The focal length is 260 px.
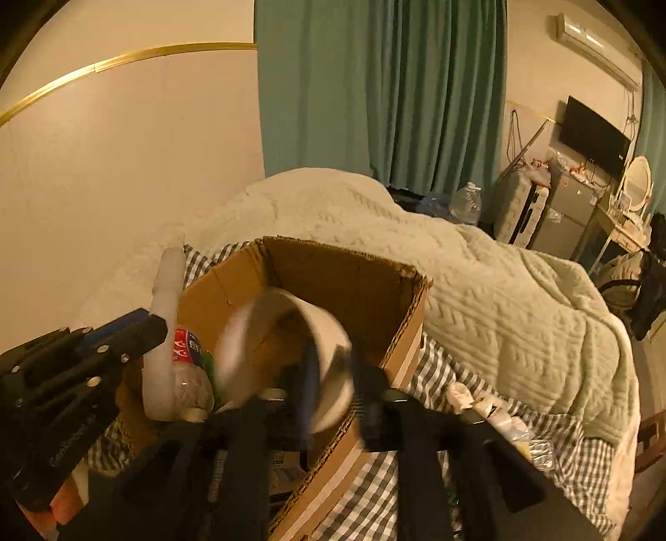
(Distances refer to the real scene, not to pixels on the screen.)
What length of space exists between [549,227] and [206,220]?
2035mm

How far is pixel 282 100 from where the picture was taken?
767mm

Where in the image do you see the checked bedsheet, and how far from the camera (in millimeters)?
(421, 374), 330 millimeters

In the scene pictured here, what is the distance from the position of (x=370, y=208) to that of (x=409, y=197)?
5.557 feet

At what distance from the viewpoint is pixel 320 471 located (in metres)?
0.104

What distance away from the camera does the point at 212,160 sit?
59.1 centimetres

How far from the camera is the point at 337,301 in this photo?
0.287 meters

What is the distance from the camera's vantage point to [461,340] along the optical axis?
1.114ft

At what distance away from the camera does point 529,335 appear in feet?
0.986

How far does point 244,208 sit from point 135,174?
0.967ft

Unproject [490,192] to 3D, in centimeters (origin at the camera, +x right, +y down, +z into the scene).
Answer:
(130.9, -70.7, 172.5)

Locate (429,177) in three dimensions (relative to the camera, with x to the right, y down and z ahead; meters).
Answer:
(0.862, -0.888, 2.012)

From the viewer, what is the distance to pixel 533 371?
0.945 ft

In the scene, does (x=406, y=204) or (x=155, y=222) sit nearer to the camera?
(x=155, y=222)

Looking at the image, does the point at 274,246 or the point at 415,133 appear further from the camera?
the point at 415,133

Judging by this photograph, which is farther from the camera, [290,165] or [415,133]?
[415,133]

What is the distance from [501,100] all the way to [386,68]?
89.9 centimetres

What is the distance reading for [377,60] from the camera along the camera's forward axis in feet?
3.909
